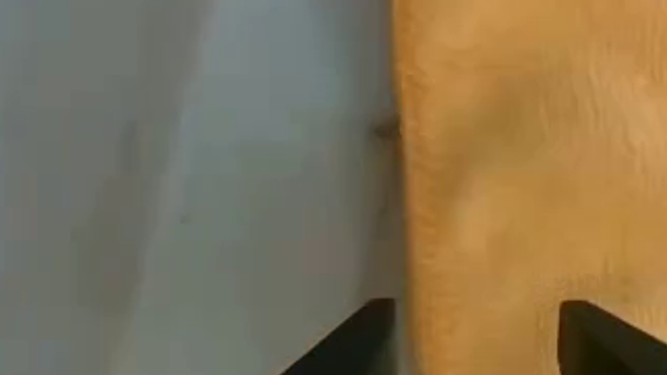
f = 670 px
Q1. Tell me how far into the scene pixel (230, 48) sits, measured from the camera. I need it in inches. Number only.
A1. 5.4

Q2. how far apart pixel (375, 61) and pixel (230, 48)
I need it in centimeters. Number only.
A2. 2.9

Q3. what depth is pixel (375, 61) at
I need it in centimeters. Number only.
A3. 13.8

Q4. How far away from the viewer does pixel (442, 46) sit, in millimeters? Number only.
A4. 138

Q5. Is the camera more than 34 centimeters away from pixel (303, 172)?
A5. No

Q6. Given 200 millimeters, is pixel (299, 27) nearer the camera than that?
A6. Yes

